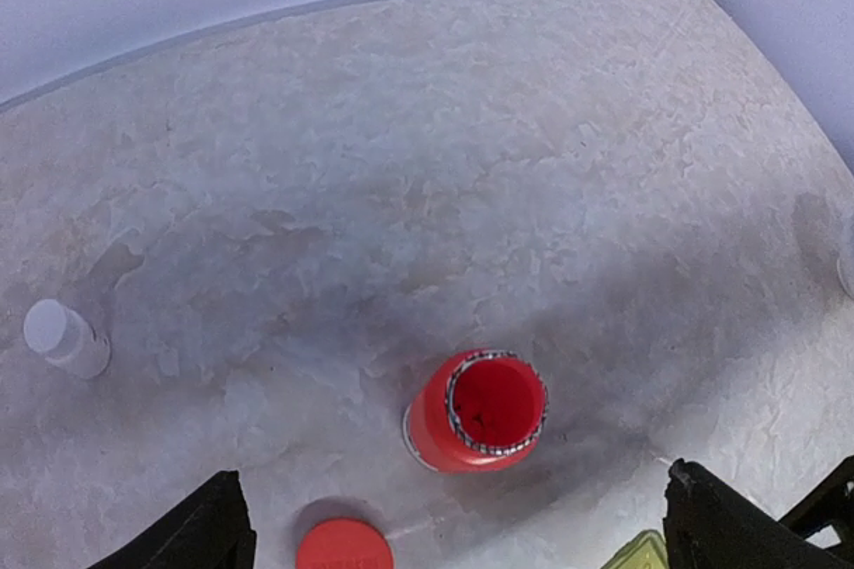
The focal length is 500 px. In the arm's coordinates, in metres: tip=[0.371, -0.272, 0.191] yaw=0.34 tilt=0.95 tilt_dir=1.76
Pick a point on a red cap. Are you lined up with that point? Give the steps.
Red cap: at (344, 555)
Where the gripper would land if lowered vertically: (387, 494)
Offset right in the picture ≈ -0.024 m
Offset up in the picture ≈ -0.034 m
Picture right, in the arm's axes = (cos(yaw), sin(yaw)) = (cos(0.34), sin(0.34)) = (0.943, 0.333)
Picture up, in the arm's axes = (-sin(yaw), cos(yaw)) = (-0.333, 0.943)
Move = offset right · picture right + offset up · picture up = -0.024 · (0.943, 0.333) + (-0.034) · (-0.333, 0.943) = (-0.011, -0.040) m
New position = tip + move = (0.371, -0.272) + (-0.011, -0.040) = (0.360, -0.312) m
Distance to move = √((-0.011)² + (-0.040)²) = 0.041 m
Lined up (within 0.02 m)? 0.041 ≥ 0.02, so no
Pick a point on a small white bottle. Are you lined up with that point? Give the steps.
Small white bottle: at (61, 335)
Where the gripper would land if lowered vertically: (387, 494)
Offset right in the picture ≈ -0.178 m
Offset up in the picture ≈ 0.058 m
Picture right, in the arm's axes = (cos(yaw), sin(yaw)) = (cos(0.34), sin(0.34)) = (0.943, 0.333)
Picture up, in the arm's axes = (-sin(yaw), cos(yaw)) = (-0.333, 0.943)
Move = offset right · picture right + offset up · picture up = -0.178 · (0.943, 0.333) + 0.058 · (-0.333, 0.943) = (-0.187, -0.005) m
New position = tip + move = (0.371, -0.272) + (-0.187, -0.005) = (0.184, -0.277) m
Distance to move = √((-0.187)² + (-0.005)²) = 0.187 m
Lined up (within 0.02 m)? 0.187 ≥ 0.02, so no
